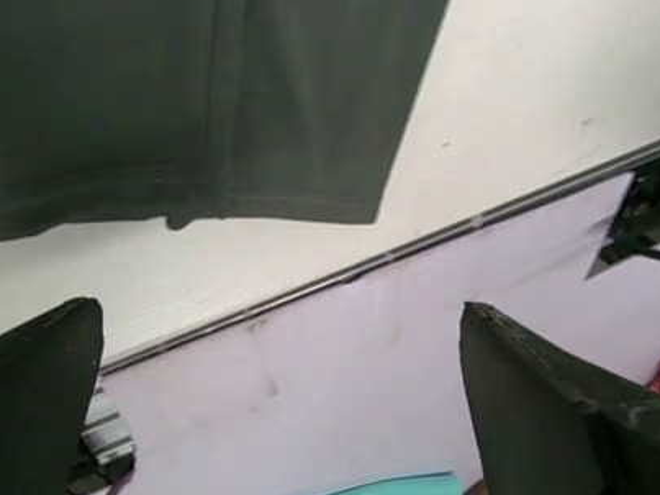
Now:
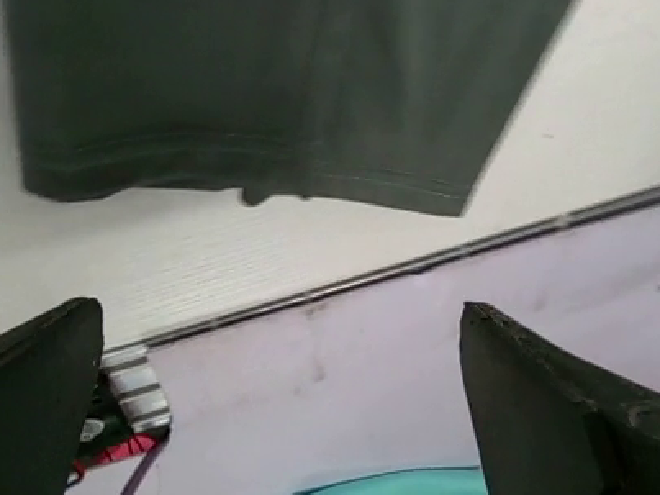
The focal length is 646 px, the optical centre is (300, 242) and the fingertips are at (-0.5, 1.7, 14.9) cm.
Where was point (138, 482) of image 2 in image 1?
out of view
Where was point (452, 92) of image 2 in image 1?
[345, 111]
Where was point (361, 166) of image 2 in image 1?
[271, 185]
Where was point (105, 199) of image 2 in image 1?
[40, 235]
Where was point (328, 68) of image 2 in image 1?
[226, 100]
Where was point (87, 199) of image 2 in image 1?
[23, 236]
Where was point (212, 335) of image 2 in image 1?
[161, 359]
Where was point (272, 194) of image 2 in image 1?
[194, 218]
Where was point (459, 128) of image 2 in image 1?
[357, 142]
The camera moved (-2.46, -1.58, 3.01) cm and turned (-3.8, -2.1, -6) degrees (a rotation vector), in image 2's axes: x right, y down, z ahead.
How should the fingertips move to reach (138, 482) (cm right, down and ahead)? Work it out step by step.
Match in image 1: out of view, so can't triangulate
Depth: about 37.2 cm
Right of the camera: about -9.4 cm
Down from the camera: about 14.0 cm
Offset = (right, down, depth) - fingertips = (-9.4, 14.0, 37.2) - (-0.5, 1.7, 14.9) = (-8.9, 12.3, 22.3) cm
Between the fingers? no
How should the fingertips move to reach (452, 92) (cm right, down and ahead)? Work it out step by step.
Match in image 1: (345, 111)
Lens distortion: small
Without the rotation = (345, 111) rotated by (3.8, 2.1, 6) degrees = (386, 72)
Parallax in x = 386 - 452 = -66 px
Pixels from centre = 386 - 300 = 86 px
Depth = (focal length * move right - pixels from centre * move ahead) / parallax = (646 * (-2.46) - 86 * 3.01) / (-66) = (-1589.16 - 258.86) / (-66) = -1848.02 / (-66) = 28.0 cm
Right of the camera = (x - centre x) * depth / focal length = (452 - 300) * 28.0 / 646 = 6.6 cm
Down from the camera = (y - centre y) * depth / focal length = (92 - 242) * 28.0 / 646 = -6.5 cm
Offset = (right, down, depth) - fingertips = (6.6, -6.5, 28.0) - (-0.5, 1.7, 14.9) = (7.1, -8.2, 13.1) cm
Between the fingers? no
